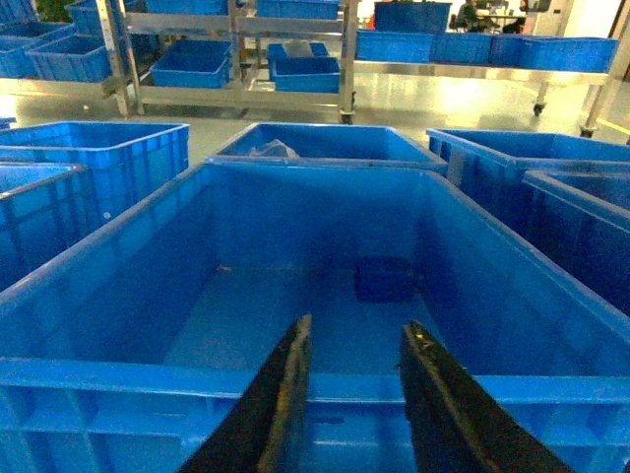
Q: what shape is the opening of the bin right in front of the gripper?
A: roughly rectangular
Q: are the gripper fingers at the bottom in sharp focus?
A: no, they're blurry
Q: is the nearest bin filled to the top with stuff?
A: no
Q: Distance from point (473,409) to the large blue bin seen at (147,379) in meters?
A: I'd say 0.13 m.
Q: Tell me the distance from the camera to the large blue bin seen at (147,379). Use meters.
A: 0.15 m.
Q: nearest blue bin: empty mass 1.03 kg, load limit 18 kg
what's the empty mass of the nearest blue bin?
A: 1.03 kg
